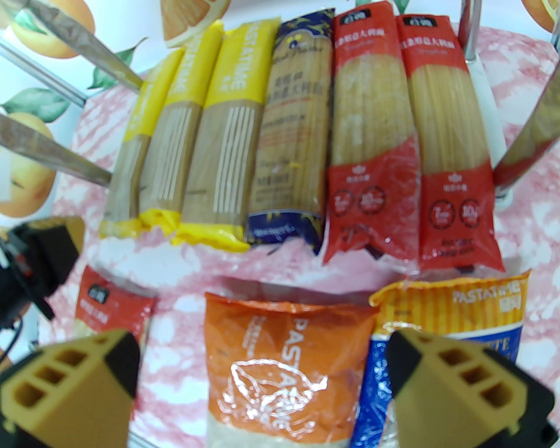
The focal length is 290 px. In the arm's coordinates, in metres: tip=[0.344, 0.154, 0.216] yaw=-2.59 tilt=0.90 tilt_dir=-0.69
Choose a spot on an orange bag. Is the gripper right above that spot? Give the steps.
Orange bag: pixel (286, 366)
Spot straight below the gripper: (339, 328)
Offset right in the picture ~ -0.048 m
Offset up in the picture ~ -0.034 m
Picture right, in the arm's axes = (cos(yaw), sin(yaw)) = (cos(-2.59), sin(-2.59)) = (-0.852, -0.524)
Picture up, in the arm's axes = (-sin(yaw), cos(yaw)) = (0.524, -0.852)
Move = offset right * picture right + offset up * picture up = -0.048 * (-0.852, -0.524) + (-0.034) * (0.524, -0.852) = (0.023, 0.054) m
Goal = tip + move = (0.344, 0.154) + (0.023, 0.054) = (0.367, 0.208) m
Length of the move = sqrt(0.023**2 + 0.054**2) = 0.059 m
Lined up (within 0.02 m)? 0.059 >= 0.02, so no
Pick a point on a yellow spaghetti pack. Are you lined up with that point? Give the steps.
Yellow spaghetti pack: pixel (121, 223)
Spot straight below the gripper: (339, 328)
Offset right in the picture ~ -0.224 m
Offset up in the picture ~ 0.112 m
Picture right, in the arm's axes = (cos(yaw), sin(yaw)) = (cos(-2.59), sin(-2.59)) = (-0.852, -0.524)
Picture up, in the arm's axes = (-sin(yaw), cos(yaw)) = (0.524, -0.852)
Move = offset right * picture right + offset up * picture up = -0.224 * (-0.852, -0.524) + 0.112 * (0.524, -0.852) = (0.250, 0.022) m
Goal = tip + move = (0.344, 0.154) + (0.250, 0.022) = (0.594, 0.176) m
Length of the move = sqrt(0.250**2 + 0.022**2) = 0.251 m
Lined up (within 0.02 m)? 0.251 >= 0.02, so no
